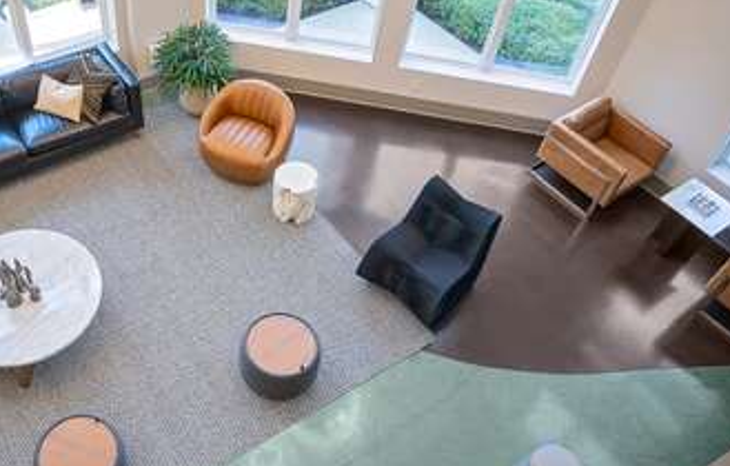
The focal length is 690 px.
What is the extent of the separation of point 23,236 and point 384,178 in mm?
3964

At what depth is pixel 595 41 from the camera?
322 inches

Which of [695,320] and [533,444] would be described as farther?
[695,320]

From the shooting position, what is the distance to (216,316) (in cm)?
624

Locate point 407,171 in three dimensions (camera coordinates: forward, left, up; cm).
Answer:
(811, -43, 71)

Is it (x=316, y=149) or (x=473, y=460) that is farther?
(x=316, y=149)

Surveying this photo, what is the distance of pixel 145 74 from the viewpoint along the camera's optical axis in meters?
8.37

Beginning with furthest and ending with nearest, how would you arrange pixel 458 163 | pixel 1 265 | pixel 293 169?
pixel 458 163 → pixel 293 169 → pixel 1 265

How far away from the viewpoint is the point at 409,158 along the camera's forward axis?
8275mm

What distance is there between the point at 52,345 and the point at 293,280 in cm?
235

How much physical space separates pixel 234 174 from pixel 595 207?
381 cm

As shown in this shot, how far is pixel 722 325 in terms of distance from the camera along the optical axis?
7.18 m

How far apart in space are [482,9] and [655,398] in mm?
4434

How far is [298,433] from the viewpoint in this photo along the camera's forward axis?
18.6 feet

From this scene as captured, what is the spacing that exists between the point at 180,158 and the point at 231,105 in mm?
842

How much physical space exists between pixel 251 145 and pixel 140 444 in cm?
342

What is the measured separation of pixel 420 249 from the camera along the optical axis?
667cm

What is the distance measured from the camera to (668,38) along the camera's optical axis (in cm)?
773

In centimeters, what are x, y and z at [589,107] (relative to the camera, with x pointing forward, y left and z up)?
(818, -237, 139)

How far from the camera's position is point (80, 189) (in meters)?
7.03

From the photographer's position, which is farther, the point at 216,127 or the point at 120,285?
the point at 216,127

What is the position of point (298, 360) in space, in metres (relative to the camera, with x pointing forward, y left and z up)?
(5.63, 0.57, -1.03)

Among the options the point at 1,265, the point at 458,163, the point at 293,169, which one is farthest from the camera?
the point at 458,163
